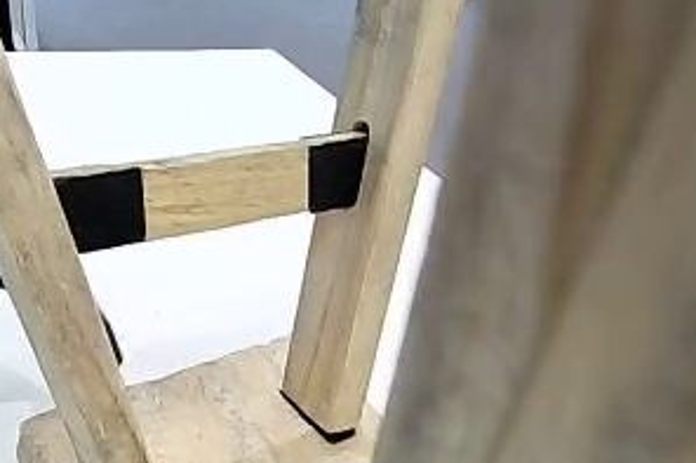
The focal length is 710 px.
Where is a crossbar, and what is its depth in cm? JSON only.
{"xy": [217, 189], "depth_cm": 23.0}
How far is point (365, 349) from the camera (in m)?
0.286
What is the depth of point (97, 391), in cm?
22.4
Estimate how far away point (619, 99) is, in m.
0.063
